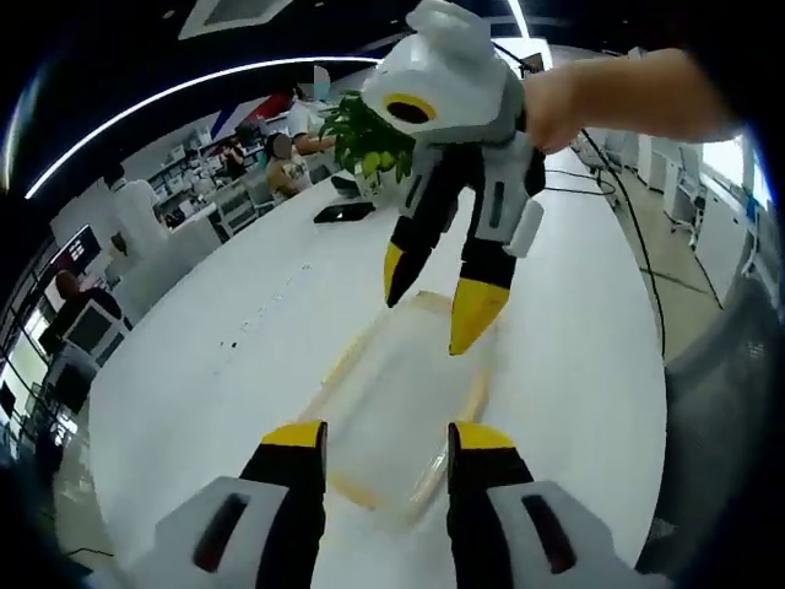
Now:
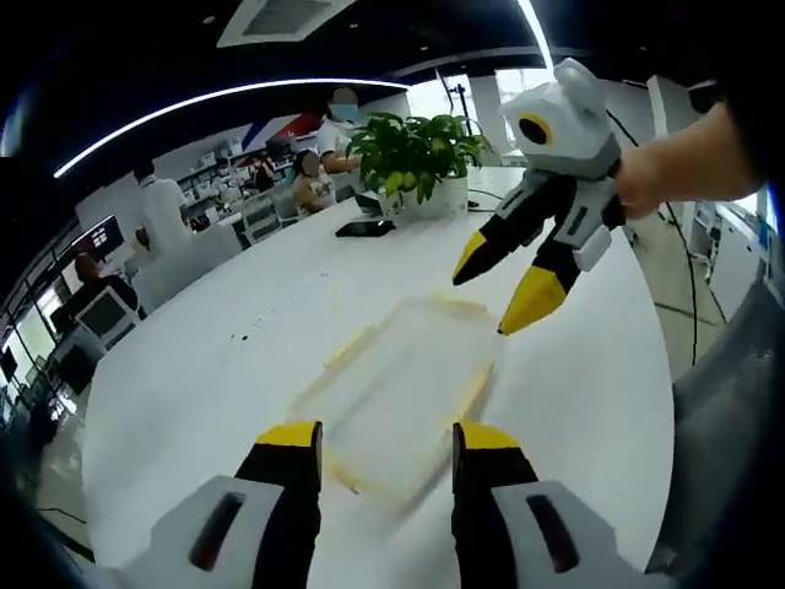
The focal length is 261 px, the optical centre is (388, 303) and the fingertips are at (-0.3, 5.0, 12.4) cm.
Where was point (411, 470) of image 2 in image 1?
[416, 482]
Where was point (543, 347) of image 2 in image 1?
[536, 340]
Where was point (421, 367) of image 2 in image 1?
[417, 371]
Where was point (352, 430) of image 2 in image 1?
[356, 444]
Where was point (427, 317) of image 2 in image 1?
[417, 317]
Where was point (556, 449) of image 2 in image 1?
[554, 448]
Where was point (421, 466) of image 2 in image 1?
[425, 478]
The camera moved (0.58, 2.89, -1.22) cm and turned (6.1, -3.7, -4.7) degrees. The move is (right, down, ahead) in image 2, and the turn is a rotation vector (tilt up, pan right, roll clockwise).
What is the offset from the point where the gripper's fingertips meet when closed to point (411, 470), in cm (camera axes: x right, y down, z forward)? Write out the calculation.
Same point in image 1: (416, 482)
Lens distortion: too large to triangulate
Depth by eye ≈ 17.9 cm
Right of the camera ≈ 1.9 cm
Down from the camera ≈ 13.5 cm
From the fingertips = (right, down, depth) − fingertips = (1.9, 13.5, 17.9) − (-0.3, 5.0, 12.4) = (2.2, 8.5, 5.5) cm
Between the fingers? no
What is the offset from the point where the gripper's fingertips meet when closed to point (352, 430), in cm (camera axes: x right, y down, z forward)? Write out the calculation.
Same point in image 1: (356, 444)
Lens distortion: too large to triangulate
Depth by eye ≈ 22.1 cm
Right of the camera ≈ -3.3 cm
Down from the camera ≈ 11.8 cm
From the fingertips = (right, down, depth) − fingertips = (-3.3, 11.8, 22.1) − (-0.3, 5.0, 12.4) = (-3.0, 6.8, 9.7) cm
Between the fingers? no
